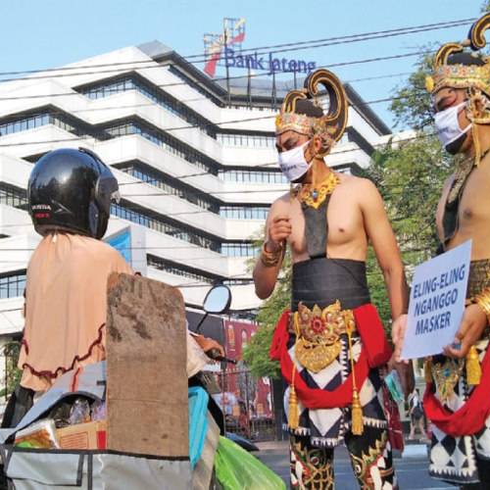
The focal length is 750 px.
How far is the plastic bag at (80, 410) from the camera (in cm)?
287.3
